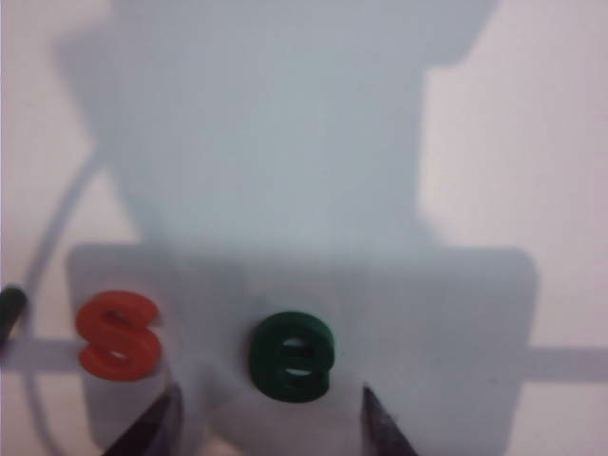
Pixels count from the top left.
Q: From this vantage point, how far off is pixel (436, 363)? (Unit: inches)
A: Approximately 4.7 in.
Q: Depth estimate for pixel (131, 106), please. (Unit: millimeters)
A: Maybe 103 mm.
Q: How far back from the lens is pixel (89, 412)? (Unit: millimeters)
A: Roughly 124 mm from the viewpoint.
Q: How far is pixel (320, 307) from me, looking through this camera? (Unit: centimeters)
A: 11.5 cm from the camera.
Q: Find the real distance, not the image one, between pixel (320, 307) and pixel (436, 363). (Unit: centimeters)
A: About 3.6 cm.
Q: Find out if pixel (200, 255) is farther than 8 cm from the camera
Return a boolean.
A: True
